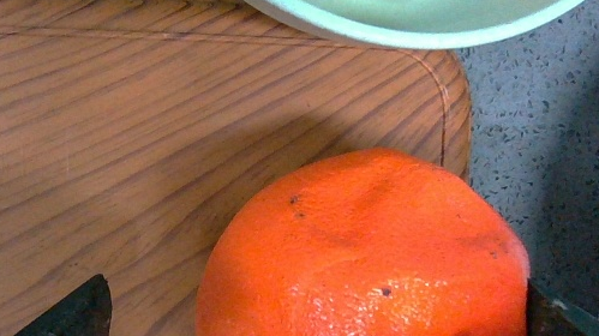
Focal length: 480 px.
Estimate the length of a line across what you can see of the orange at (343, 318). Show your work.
Real size ≈ 6.6 cm
Edge pixels: (196, 318), (526, 318)
Size in pixels = 526 − 196 = 330 px
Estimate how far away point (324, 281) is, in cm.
8.6
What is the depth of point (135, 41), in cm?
12.7
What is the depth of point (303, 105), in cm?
13.7
